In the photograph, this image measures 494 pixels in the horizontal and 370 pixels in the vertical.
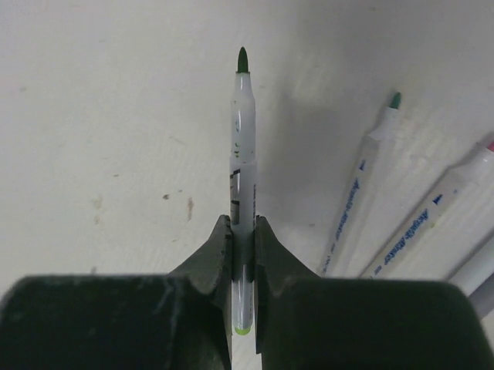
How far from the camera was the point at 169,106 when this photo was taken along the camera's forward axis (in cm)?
15.9

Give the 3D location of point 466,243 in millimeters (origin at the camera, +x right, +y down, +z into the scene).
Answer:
(103, 27, 140)

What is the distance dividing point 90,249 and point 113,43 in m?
0.141

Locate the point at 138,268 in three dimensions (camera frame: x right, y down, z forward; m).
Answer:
(-0.076, 0.056, 0.207)

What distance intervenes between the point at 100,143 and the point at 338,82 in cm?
13.8

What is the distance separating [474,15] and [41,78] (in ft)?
0.711

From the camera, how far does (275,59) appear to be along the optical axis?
0.446 feet

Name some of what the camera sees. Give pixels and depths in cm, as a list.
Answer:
- uncapped green pen (244, 138): 10.3 cm

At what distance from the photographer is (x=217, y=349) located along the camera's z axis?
0.065 meters

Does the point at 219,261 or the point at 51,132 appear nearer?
the point at 219,261

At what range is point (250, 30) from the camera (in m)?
0.135

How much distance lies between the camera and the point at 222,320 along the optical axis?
5.4 cm

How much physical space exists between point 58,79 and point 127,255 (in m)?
0.117

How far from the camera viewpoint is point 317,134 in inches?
5.61

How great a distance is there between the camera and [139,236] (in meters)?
0.196

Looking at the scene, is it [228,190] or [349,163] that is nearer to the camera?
[349,163]

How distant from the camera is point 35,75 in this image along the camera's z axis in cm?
17.6

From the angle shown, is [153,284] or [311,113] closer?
[153,284]
